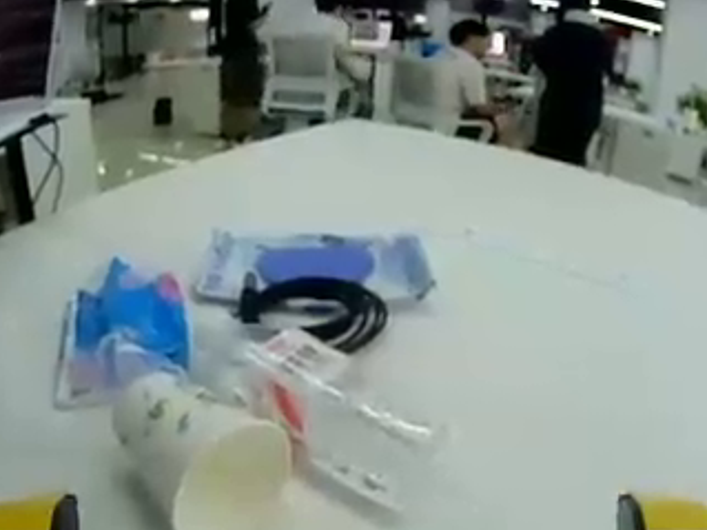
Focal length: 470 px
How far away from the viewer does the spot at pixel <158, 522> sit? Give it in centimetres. About 20.4cm.
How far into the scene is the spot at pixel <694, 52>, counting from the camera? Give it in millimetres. Roughly 3943mm.
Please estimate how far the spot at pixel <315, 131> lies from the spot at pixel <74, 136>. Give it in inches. 53.2in
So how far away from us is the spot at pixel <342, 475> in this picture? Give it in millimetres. The spot at pixel <342, 475> sits about 238mm away.
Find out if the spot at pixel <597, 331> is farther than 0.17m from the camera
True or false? True.
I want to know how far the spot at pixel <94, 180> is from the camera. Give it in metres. Roughly 1.890m.
